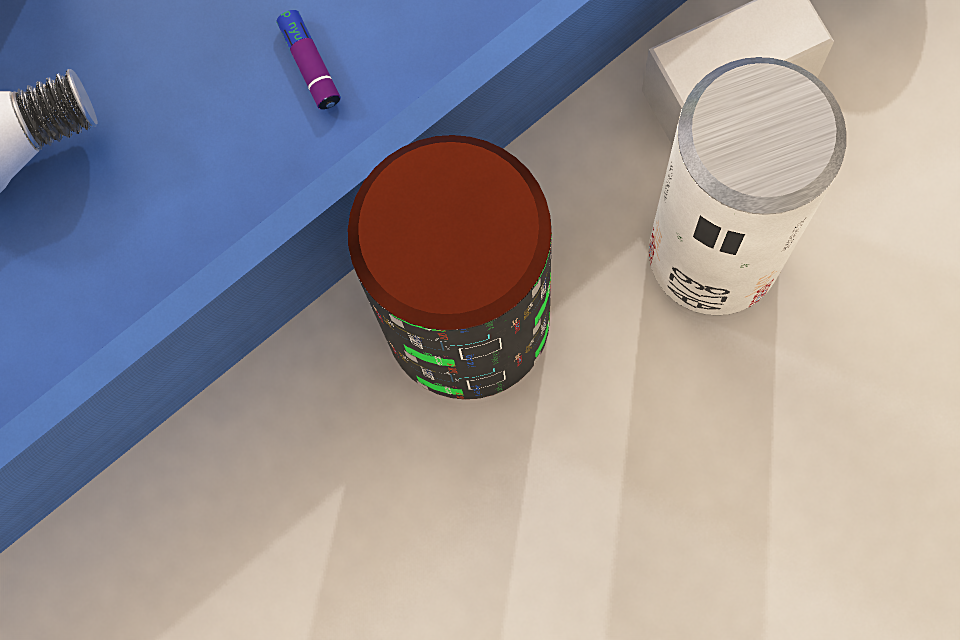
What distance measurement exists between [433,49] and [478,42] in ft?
0.063

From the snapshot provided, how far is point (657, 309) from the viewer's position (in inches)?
22.26

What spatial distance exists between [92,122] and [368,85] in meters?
0.114

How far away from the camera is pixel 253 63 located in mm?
597

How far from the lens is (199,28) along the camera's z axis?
1.975 feet

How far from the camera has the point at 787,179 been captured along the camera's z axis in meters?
0.436

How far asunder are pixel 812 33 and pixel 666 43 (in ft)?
0.186

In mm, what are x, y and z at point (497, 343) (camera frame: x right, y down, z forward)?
(6, 8, 477)

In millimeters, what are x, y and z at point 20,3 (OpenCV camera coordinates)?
(-199, -137, 608)

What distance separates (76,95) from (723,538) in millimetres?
308

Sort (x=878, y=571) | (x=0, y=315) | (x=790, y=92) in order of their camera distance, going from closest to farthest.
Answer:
(x=790, y=92) → (x=878, y=571) → (x=0, y=315)

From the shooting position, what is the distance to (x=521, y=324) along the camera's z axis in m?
0.476

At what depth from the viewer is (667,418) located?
0.554 metres

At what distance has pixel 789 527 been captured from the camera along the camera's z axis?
1.777 ft

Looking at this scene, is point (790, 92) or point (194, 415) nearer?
point (790, 92)

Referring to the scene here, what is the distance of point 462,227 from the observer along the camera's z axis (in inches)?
17.68

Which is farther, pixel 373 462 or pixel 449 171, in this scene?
pixel 373 462

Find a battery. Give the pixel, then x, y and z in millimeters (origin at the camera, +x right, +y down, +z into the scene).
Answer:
[308, 59], at (-71, -109, 585)
